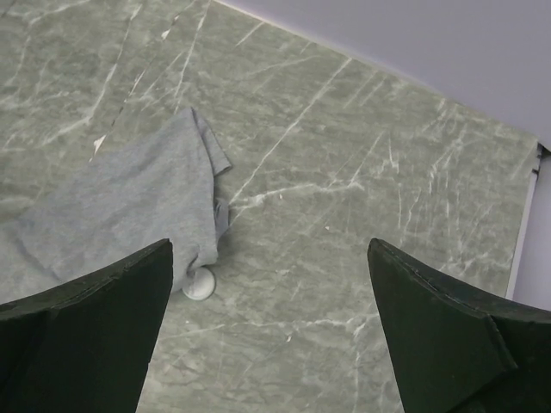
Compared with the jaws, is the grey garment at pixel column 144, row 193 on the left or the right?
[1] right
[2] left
2
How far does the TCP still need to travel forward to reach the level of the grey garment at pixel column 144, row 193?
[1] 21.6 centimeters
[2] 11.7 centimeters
1
